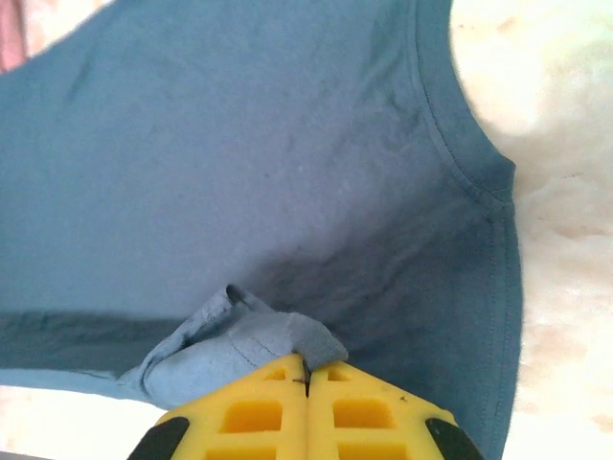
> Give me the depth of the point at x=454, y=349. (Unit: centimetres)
19.8
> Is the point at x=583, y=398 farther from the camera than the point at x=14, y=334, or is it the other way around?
point at x=14, y=334
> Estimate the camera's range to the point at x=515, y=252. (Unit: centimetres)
18.9
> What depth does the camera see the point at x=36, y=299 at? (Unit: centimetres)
42.6
